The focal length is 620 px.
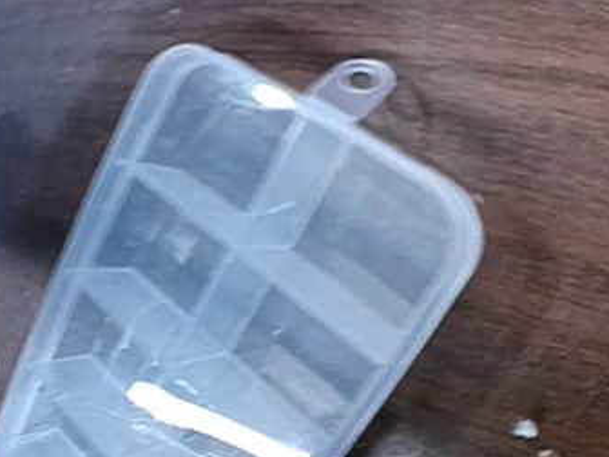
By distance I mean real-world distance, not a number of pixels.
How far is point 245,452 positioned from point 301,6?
0.285 feet

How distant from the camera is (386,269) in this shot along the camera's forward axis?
0.103 m

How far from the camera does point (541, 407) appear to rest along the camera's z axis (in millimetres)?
94

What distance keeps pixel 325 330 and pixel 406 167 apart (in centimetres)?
3.2

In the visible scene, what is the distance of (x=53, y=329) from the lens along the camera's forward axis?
127mm

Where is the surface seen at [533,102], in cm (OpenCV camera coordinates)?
(3.9, -2.1, 9.7)

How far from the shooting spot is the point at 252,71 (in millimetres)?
121

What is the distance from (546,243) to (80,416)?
0.336ft

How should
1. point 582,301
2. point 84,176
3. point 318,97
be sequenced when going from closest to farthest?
point 582,301 → point 318,97 → point 84,176

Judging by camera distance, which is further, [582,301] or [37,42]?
[37,42]

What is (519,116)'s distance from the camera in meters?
0.098

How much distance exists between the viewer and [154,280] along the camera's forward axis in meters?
0.121

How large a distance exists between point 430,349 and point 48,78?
117 mm

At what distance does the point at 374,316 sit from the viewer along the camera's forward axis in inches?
4.07

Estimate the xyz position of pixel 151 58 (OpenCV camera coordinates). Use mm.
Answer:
(-34, -39, 134)

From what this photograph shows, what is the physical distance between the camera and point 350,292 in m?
0.105

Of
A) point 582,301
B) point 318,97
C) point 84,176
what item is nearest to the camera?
point 582,301

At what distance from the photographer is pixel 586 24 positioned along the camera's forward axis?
0.093 metres

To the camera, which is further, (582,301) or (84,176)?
(84,176)

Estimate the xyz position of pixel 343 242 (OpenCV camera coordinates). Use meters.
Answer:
(0.007, 0.002, 0.107)

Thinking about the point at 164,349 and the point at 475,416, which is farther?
the point at 164,349

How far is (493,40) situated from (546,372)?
56mm
